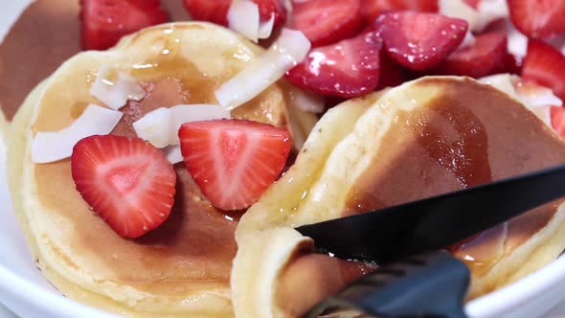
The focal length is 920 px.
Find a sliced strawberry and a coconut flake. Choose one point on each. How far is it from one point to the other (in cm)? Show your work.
Sliced strawberry: pixel (234, 159), depth ≈ 23.7 cm
Coconut flake: pixel (264, 69), depth ≈ 26.2 cm
Offset across the image ≈ 2.7 cm
Depth offset = 26.2 - 23.7 = 2.5 cm
Distance = √(offset across the image² + depth offset²) = √(2.7² + 2.5²) = 3.7 cm
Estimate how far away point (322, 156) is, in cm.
24.0
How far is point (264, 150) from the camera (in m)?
0.238
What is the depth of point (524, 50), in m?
0.296
